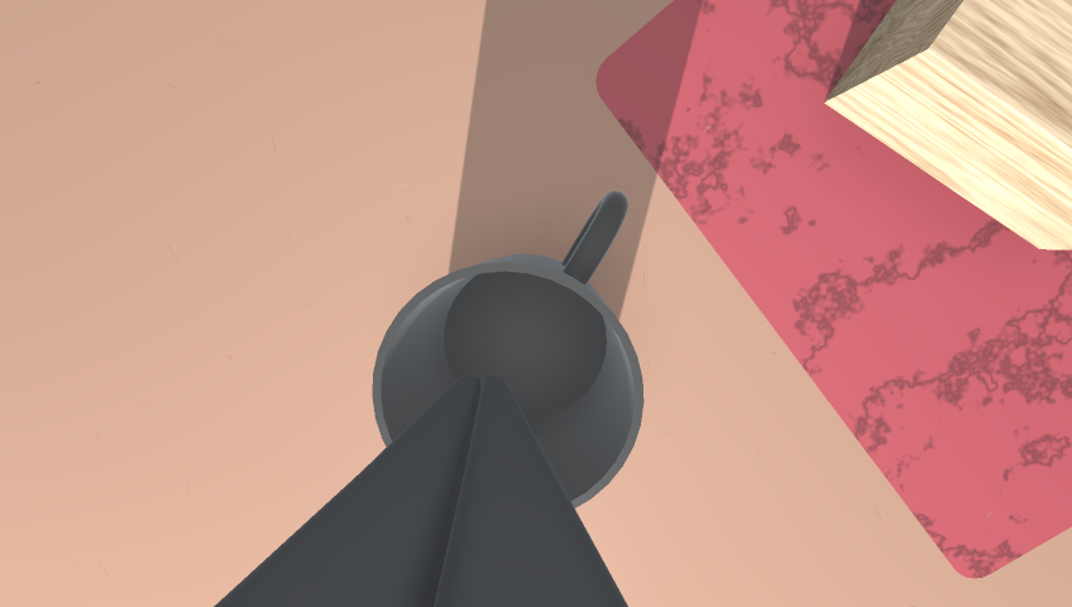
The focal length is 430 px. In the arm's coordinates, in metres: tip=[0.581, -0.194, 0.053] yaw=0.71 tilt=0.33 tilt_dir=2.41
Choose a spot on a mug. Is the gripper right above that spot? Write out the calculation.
Mug: pixel (526, 350)
Where the gripper would land: (518, 319)
Offset right in the image ≈ 0.005 m
Offset up in the image ≈ -0.017 m
Image right, in the arm's axes = (cos(yaw), sin(yaw)) = (cos(0.71), sin(0.71)) = (0.758, 0.652)
Image up, in the arm's axes = (-sin(yaw), cos(yaw)) = (-0.652, 0.758)
Move = offset right · image right + offset up · image up = 0.005 · (0.758, 0.652) + (-0.017) · (-0.652, 0.758) = (0.015, -0.010) m
Goal = tip + move = (0.581, -0.194) + (0.015, -0.010) = (0.596, -0.204) m
Length of the move = √(0.015² + (-0.010)²) = 0.018 m
Lined up (within 0.02 m)? 0.018 < 0.02, so yes
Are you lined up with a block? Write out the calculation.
Block: pixel (976, 104)
Where the gripper would land: (518, 319)
Offset right in the image ≈ 0.171 m
Offset up in the image ≈ 0.093 m
Image right, in the arm's axes = (cos(yaw), sin(yaw)) = (cos(0.71), sin(0.71)) = (0.758, 0.652)
Image up, in the arm's axes = (-sin(yaw), cos(yaw)) = (-0.652, 0.758)
Move = offset right · image right + offset up · image up = 0.171 · (0.758, 0.652) + 0.093 · (-0.652, 0.758) = (0.069, 0.182) m
Goal = tip + move = (0.581, -0.194) + (0.069, 0.182) = (0.650, -0.012) m
Length of the move = √(0.069² + 0.182²) = 0.195 m
Lined up (within 0.02 m)? 0.195 ≥ 0.02, so no
